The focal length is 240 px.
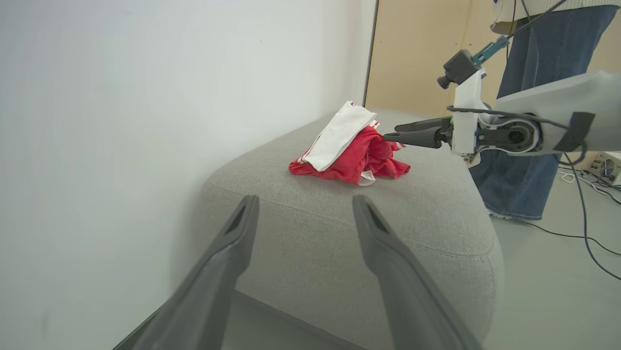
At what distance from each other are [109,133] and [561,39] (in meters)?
1.216

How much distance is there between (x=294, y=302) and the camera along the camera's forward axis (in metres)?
0.388

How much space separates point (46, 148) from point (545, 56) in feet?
4.073

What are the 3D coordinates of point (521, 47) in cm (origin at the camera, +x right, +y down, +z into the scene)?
(72.9, -41.5, 77.4)

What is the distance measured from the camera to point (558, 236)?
835 millimetres

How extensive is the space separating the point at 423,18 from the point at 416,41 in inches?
4.97

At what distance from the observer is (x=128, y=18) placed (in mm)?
329

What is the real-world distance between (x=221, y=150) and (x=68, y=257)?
321 millimetres

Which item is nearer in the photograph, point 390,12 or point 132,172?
point 132,172

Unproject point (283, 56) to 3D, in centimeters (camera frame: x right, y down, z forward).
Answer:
(-7.5, -32.2, 68.3)

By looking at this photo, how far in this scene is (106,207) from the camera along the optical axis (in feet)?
1.184

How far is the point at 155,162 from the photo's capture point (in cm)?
41.8

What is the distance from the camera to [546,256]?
0.735m

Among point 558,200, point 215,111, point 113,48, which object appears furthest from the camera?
point 558,200

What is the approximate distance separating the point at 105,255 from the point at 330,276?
36.5 centimetres

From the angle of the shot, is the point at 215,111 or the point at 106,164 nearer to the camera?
the point at 106,164

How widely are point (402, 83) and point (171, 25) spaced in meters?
1.436

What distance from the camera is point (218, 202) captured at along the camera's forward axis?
40.8cm

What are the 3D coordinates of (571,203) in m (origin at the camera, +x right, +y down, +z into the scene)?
(1.256, 0.168, 1.068)

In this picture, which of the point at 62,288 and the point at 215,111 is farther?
the point at 215,111

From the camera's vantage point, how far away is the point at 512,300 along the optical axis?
58.5 cm

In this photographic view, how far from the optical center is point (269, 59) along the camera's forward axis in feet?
2.076

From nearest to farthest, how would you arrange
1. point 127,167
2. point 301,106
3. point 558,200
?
1. point 127,167
2. point 301,106
3. point 558,200
